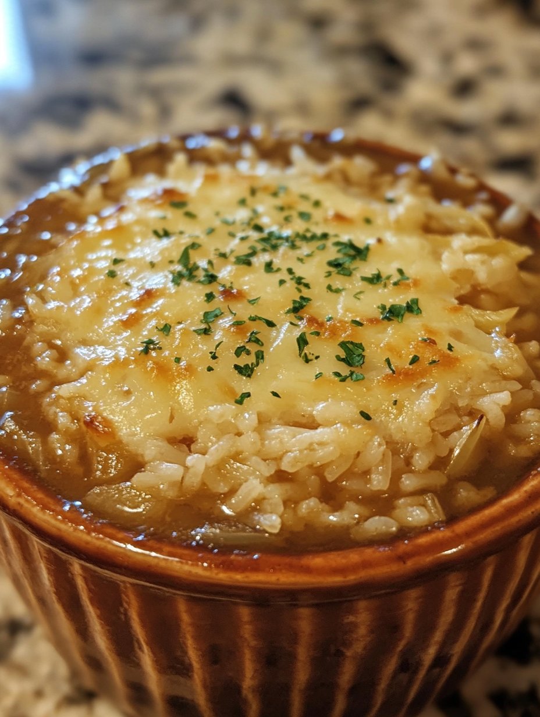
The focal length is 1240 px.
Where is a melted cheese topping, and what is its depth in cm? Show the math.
Position in the image: (265, 304)
Edges: (28, 297), (505, 318)
Size in the image = √((505 - 28)² + (318 - 297)²) = 477 px
Actual size ≈ 9.2 cm
Distance from the camera = focal length × actual size / size in the image = 1240 × 9.2 / 477 = 23.9 cm
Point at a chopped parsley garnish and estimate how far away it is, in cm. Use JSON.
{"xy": [398, 311], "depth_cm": 23.8}
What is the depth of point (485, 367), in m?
0.231
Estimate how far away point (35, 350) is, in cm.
23.8
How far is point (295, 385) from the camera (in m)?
0.224
